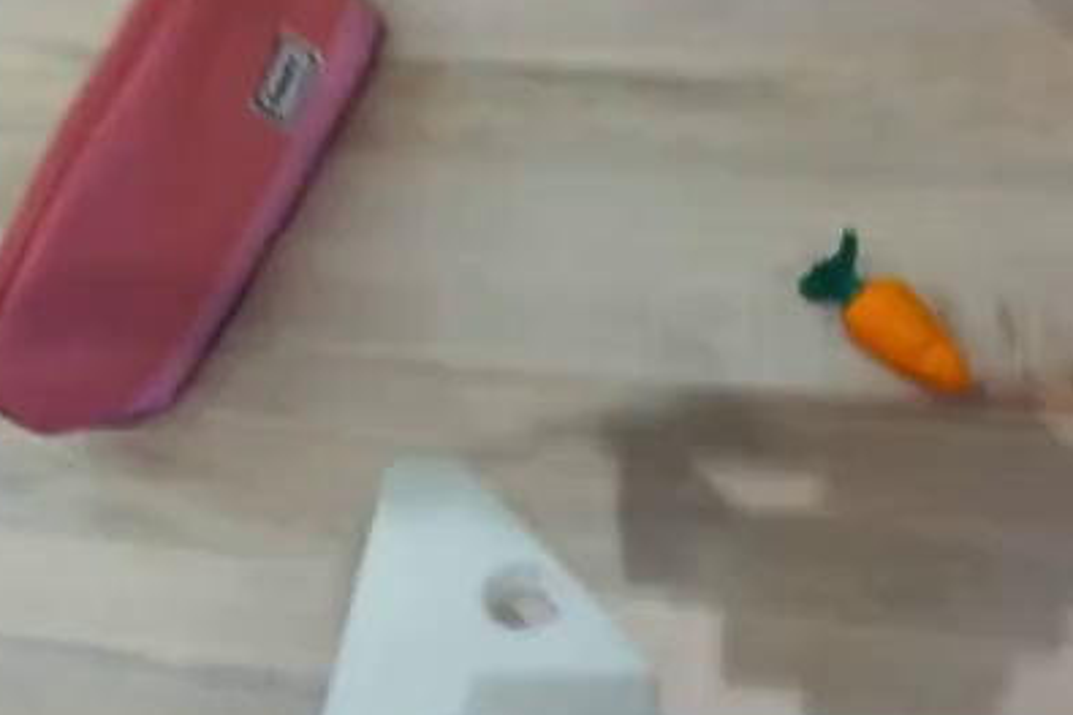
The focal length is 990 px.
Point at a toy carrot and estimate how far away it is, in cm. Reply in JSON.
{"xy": [900, 333], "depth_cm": 40.7}
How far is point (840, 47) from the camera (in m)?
0.455
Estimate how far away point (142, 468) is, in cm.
44.7
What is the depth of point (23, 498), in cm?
45.0
